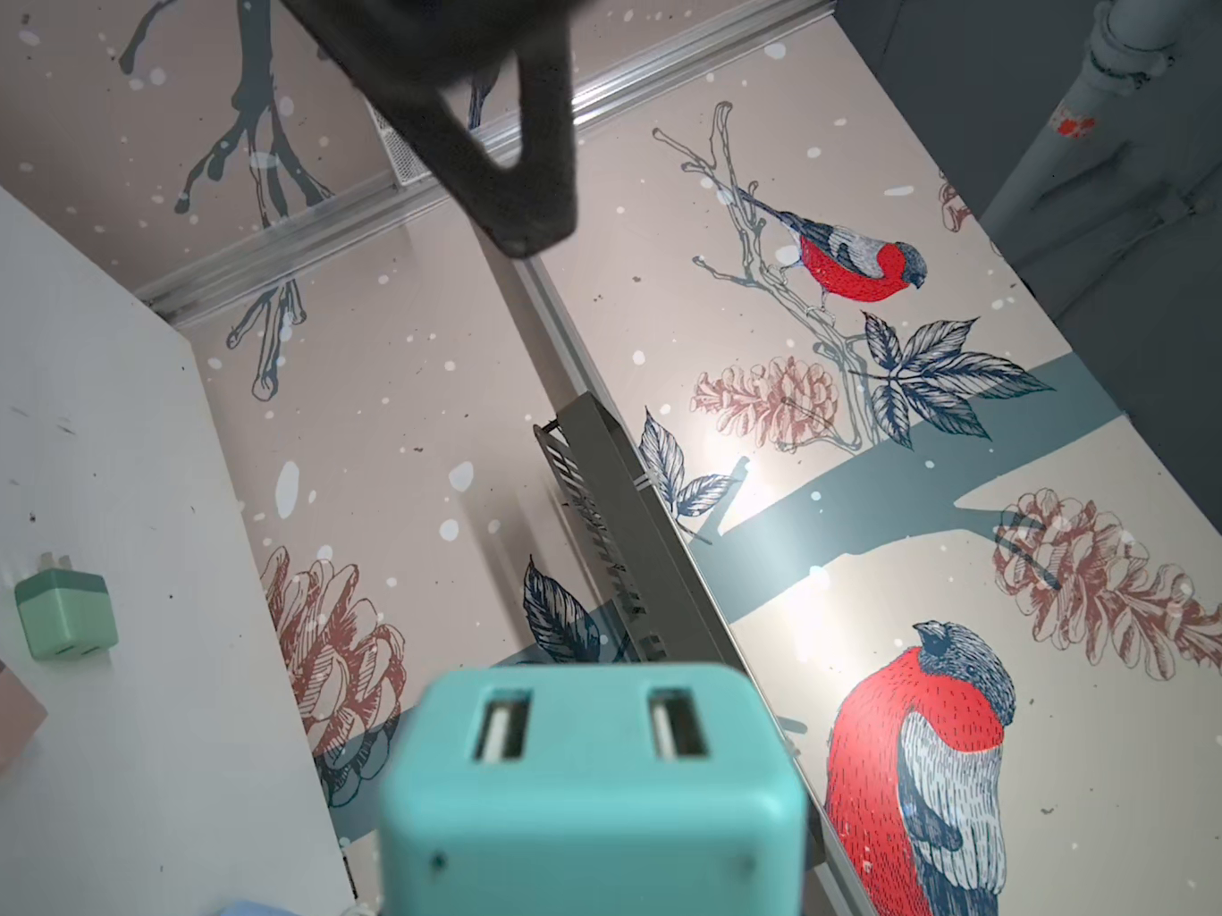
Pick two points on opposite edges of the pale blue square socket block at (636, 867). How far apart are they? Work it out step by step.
Physical size ≈ 3.8 cm
Opposite edges: (382, 867), (803, 867)
Size in pixels = 803 - 382 = 421 px
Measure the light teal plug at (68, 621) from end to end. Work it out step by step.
Physical size ≈ 5.9 cm
Opposite edges: (52, 557), (78, 657)
Size in pixels = √((78 - 52)² + (657 - 557)²) = 103 px
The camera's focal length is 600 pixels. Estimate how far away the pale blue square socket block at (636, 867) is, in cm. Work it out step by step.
Depth = focal length · physical size / size in pixels = 600 · 3.8 / 421 = 5.4 cm
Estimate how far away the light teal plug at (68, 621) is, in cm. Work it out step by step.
Depth = focal length · physical size / size in pixels = 600 · 5.9 / 103 = 34.4 cm
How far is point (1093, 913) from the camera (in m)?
0.549
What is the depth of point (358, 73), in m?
0.092
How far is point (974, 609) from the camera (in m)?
0.635
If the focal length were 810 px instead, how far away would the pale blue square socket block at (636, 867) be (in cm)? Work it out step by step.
Depth = focal length · physical size / size in pixels = 810 · 3.8 / 421 = 7.3 cm
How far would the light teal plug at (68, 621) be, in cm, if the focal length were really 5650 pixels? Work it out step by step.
Depth = focal length · physical size / size in pixels = 5650 · 5.9 / 103 = 323.6 cm
